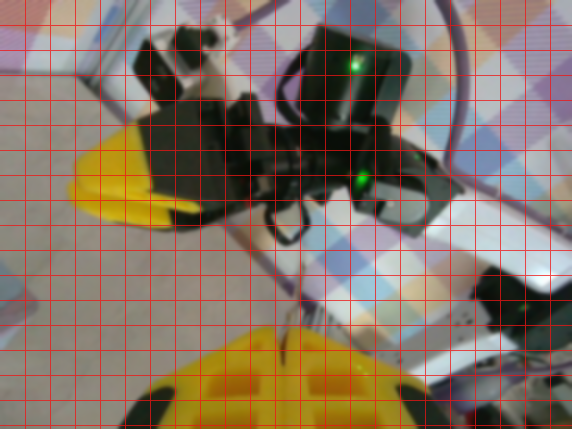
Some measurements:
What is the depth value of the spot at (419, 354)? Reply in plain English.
Looking through the camera, the spot at (419, 354) is about 0.450 metres away.
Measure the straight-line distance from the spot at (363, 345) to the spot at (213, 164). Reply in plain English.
The straight-line distance between the spot at (363, 345) and the spot at (213, 164) is 0.791 metres.
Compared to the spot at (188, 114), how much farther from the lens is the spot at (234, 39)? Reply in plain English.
With the spot at (188, 114) set to zero depth, the spot at (234, 39) sits at 0.053 metres.
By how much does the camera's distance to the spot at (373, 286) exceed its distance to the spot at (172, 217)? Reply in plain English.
The extra depth of the spot at (373, 286) over the spot at (172, 217) is 0.569 metres.
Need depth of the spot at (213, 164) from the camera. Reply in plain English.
The distance between the lens and the spot at (213, 164) is 0.193 metres.
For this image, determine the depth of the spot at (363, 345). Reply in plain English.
Relative to the camera, the spot at (363, 345) sits at a depth of 0.862 metres.
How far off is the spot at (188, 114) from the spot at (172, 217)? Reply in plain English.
The direct distance between the spot at (172, 217) and the spot at (188, 114) works out to 0.078 metres.
